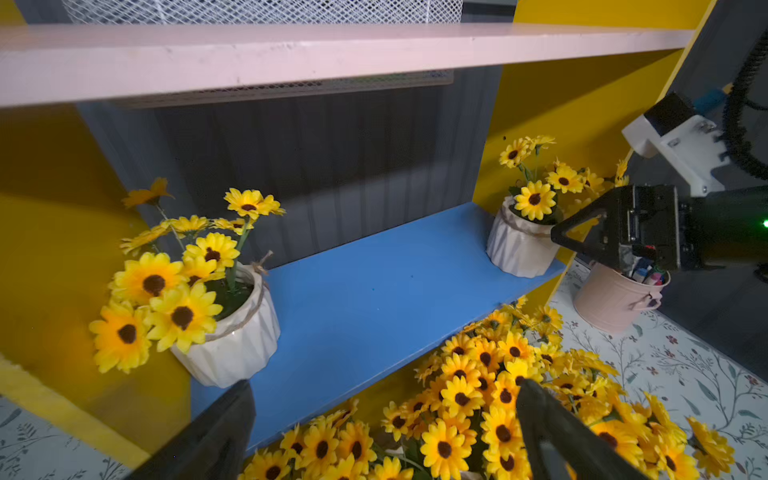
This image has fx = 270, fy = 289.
[request] To move the white pot near (236, 352) toward the frame edge it is already nearest, should the wrist yaw right or left?
[reply] right
[request] Which sideways direction, left or right, would not bring the gripper nearer to the twine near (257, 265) as the camera sees it?
[reply] right
[request] If the gripper sweeps from the far right of the camera view to the far left, does it pass the twine before or after passing its current position?
[reply] after
[request] A card covers exactly one half of the image, right or left. Which half must it be if the white pot near (236, 352) is hidden?
[reply] left
